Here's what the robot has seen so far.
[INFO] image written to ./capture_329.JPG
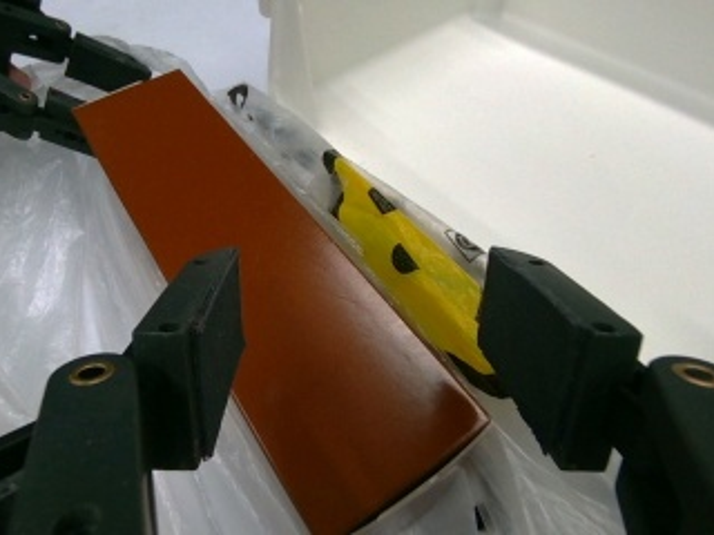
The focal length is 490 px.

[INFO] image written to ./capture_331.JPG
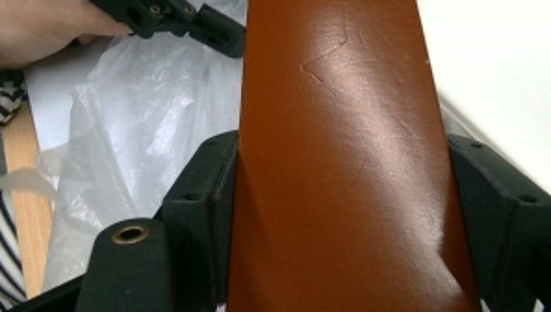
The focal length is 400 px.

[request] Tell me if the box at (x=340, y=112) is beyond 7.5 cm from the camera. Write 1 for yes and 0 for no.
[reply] 1
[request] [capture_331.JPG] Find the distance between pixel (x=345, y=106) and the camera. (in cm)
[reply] Approximately 9.5 cm.
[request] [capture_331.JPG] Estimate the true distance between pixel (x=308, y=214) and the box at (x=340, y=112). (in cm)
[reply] Approximately 2.6 cm.
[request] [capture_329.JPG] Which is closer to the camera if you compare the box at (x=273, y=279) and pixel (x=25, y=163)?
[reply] The box at (x=273, y=279).
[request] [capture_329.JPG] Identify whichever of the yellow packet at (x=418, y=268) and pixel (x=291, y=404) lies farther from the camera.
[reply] The yellow packet at (x=418, y=268).
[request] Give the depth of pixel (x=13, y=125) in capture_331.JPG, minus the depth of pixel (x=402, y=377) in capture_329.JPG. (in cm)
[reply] 17.8 cm.
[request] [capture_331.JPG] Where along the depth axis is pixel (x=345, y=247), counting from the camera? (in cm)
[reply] Approximately 8.0 cm.
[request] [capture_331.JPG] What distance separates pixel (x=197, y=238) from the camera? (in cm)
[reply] Approximately 7.2 cm.
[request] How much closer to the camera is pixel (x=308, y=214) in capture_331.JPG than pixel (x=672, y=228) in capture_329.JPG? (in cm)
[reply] 13.7 cm.
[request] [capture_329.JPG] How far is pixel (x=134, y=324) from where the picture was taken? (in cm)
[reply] Approximately 18.4 cm.
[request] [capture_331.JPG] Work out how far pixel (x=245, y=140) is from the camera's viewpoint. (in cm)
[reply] Approximately 9.3 cm.
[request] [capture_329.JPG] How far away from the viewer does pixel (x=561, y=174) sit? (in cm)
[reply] Approximately 24.0 cm.
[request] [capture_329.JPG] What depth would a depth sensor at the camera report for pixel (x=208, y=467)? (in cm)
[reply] Approximately 15.5 cm.
